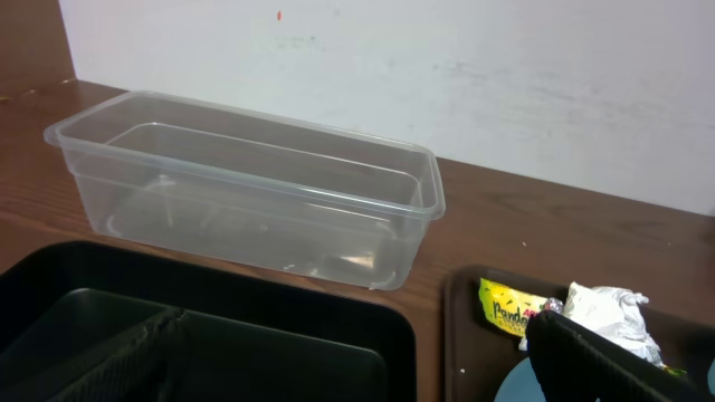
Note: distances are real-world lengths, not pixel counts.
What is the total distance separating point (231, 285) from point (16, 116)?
1.521 feet

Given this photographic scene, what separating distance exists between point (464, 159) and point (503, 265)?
0.841ft

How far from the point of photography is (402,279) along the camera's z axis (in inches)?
12.80

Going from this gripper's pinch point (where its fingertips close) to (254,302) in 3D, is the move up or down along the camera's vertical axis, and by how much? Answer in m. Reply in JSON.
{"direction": "down", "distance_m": 0.040}

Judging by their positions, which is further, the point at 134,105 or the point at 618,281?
the point at 618,281

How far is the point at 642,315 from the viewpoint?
35.6 centimetres

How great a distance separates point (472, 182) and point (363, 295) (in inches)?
12.30

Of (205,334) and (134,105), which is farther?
(134,105)

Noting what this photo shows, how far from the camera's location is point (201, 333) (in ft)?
0.856

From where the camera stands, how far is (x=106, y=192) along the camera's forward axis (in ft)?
0.979

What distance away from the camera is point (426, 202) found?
32.0cm

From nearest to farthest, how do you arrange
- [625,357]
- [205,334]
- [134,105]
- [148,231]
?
[625,357] → [205,334] → [148,231] → [134,105]

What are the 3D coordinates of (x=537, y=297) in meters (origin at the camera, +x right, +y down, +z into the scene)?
(0.161, 0.086, 0.326)

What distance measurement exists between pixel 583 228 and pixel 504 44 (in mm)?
283

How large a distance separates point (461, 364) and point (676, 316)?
0.257 meters

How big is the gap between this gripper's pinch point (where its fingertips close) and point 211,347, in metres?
0.201

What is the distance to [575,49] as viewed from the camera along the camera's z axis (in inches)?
20.13

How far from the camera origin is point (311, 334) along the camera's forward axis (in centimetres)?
27.5

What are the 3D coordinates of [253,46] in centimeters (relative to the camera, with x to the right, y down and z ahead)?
(-16.5, -24.0, 55.5)

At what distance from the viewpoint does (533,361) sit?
0.094 meters

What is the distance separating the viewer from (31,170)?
390 mm

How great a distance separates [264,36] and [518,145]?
437 millimetres

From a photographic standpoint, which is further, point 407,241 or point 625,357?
point 407,241

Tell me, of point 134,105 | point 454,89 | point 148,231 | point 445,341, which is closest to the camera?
point 445,341

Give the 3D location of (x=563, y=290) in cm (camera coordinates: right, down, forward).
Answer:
(20.1, 8.8, 35.7)

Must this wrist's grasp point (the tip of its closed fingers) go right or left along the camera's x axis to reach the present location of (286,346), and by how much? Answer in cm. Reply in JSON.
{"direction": "left", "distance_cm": 5.3}

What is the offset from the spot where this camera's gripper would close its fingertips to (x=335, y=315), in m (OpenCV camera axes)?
(-0.017, 0.050, 0.171)
